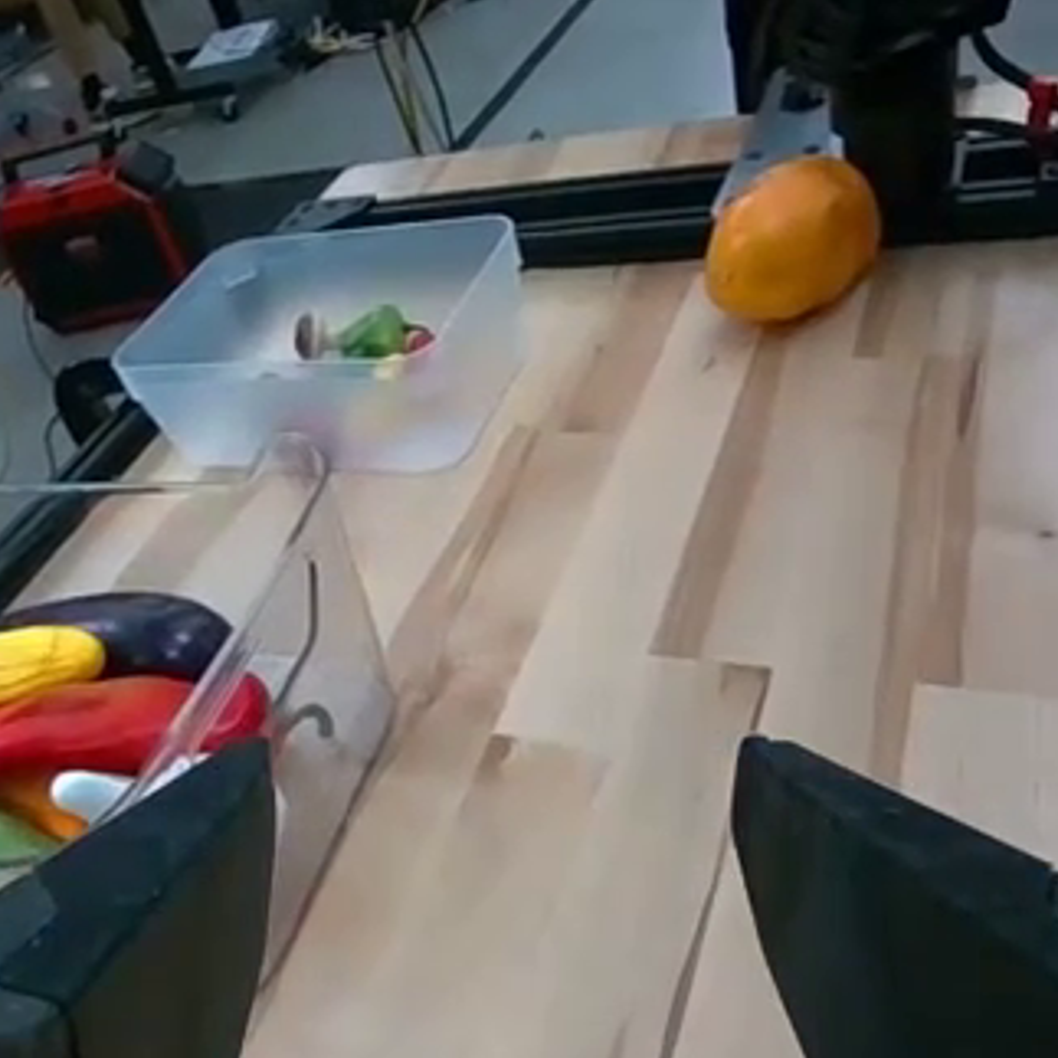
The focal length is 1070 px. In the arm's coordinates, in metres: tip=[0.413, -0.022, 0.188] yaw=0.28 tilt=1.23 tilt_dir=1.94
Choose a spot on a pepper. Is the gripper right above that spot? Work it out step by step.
Pepper: pixel (93, 728)
Spot straight below the gripper: below the image
Gap right in the image: about -0.160 m
Gap up in the image: about 0.177 m
Image right, in the arm's axes = (cos(yaw), sin(yaw)) = (cos(0.28), sin(0.28)) = (0.961, 0.276)
Image up, in the arm's axes = (-sin(yaw), cos(yaw)) = (-0.276, 0.961)
Move = gap right * image right + gap up * image up = -0.160 * (0.961, 0.276) + 0.177 * (-0.276, 0.961) = (-0.203, 0.126) m
Goal = tip + move = (0.413, -0.022) + (-0.203, 0.126) = (0.210, 0.104) m
Length of the move = sqrt((-0.203)^2 + 0.126^2) = 0.239 m
Lined up (within 0.02 m)? 0.239 >= 0.02, so no
